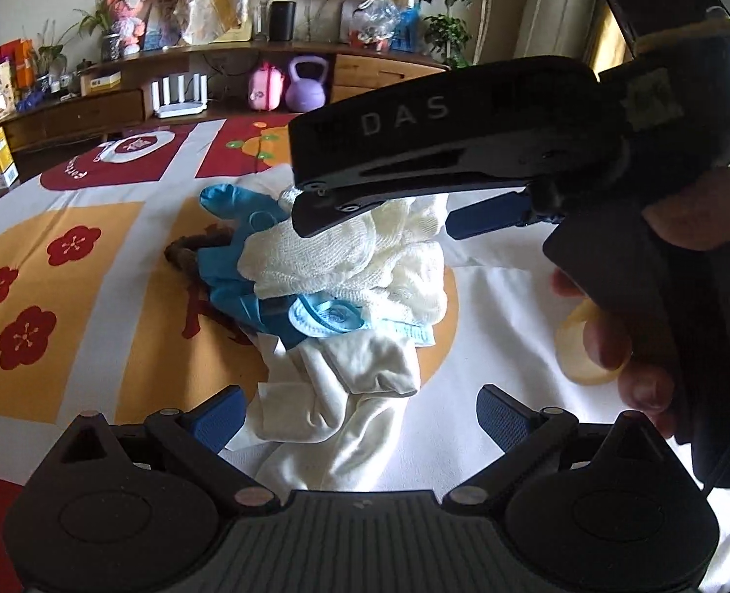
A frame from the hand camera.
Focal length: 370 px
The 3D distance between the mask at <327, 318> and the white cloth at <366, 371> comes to four centimetres.
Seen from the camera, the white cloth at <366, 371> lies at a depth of sixteen centimetres.
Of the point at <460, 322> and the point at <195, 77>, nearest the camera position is the point at <460, 322>.
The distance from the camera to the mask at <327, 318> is nineteen centimetres.
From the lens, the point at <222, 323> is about twenty centimetres away.
